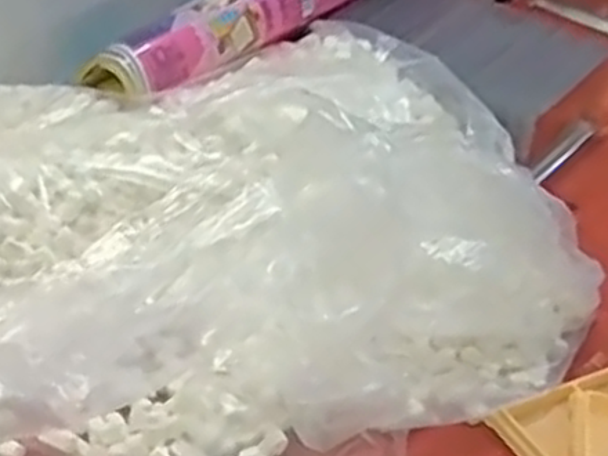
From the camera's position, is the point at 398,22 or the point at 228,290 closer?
the point at 228,290

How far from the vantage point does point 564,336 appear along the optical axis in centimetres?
65.7

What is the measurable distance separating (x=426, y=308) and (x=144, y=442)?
199 millimetres

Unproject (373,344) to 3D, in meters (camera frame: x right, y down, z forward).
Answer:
(0.045, 0.075, 0.617)

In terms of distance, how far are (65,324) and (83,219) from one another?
3.53 inches

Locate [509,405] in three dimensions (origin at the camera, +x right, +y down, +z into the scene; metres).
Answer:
(0.129, 0.112, 0.600)

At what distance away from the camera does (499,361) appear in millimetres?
624

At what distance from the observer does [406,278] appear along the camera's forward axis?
2.094 ft

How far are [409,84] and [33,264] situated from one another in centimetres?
32.9

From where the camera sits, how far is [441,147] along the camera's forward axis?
61.1 cm

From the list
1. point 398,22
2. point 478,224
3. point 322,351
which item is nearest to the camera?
point 322,351

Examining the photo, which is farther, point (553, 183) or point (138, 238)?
point (553, 183)

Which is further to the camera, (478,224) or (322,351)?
(478,224)

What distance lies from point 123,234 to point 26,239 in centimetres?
6.4

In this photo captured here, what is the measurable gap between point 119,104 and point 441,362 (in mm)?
318

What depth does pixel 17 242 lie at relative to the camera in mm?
645

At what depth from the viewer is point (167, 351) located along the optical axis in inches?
25.79

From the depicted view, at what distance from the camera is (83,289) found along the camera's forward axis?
615mm

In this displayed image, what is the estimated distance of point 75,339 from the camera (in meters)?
0.613

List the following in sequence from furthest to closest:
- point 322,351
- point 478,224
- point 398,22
point 398,22 → point 478,224 → point 322,351

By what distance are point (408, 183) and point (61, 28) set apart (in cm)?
36.2

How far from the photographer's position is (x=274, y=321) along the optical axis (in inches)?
24.88

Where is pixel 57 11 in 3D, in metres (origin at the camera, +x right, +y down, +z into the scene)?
(-0.206, -0.178, 0.827)
